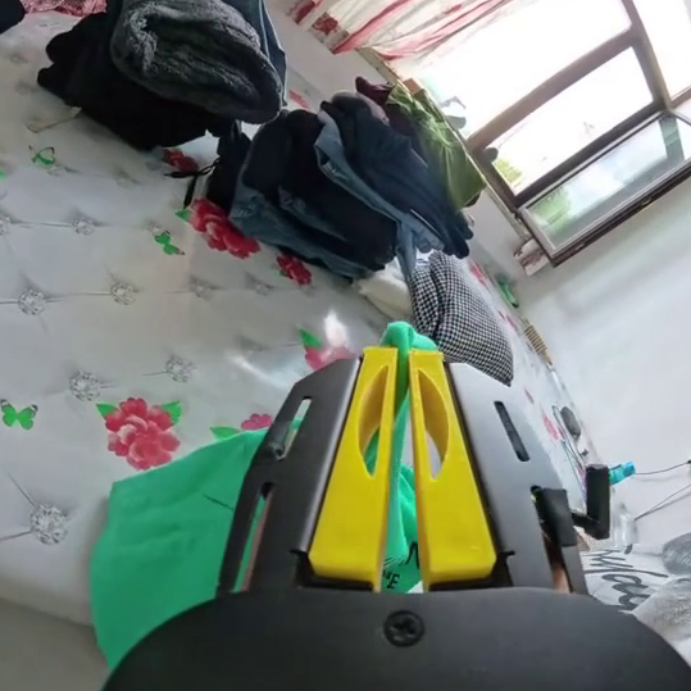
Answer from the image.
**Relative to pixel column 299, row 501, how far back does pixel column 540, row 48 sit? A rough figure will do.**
Roughly 62 inches

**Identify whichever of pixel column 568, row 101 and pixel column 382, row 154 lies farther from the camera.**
Pixel column 568, row 101

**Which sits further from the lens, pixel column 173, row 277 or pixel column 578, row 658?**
Pixel column 173, row 277

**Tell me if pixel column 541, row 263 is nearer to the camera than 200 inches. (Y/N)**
Y

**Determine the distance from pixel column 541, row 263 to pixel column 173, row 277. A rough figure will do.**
Roughly 107 inches

